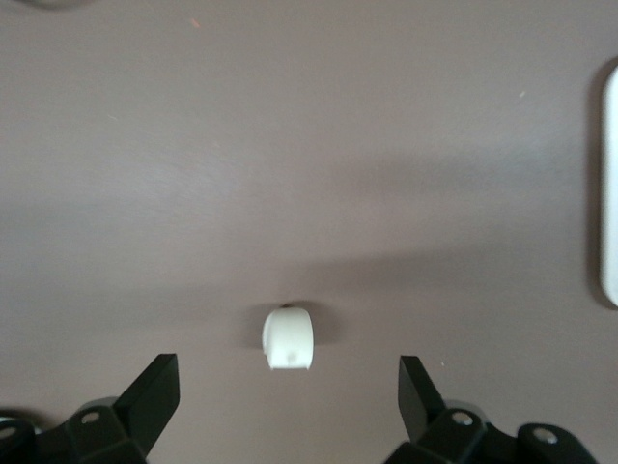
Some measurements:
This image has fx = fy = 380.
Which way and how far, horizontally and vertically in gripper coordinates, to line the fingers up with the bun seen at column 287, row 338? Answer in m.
0.010 meters to the left; 0.035 meters down.
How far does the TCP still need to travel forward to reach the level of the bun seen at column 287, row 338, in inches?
5.6 inches.
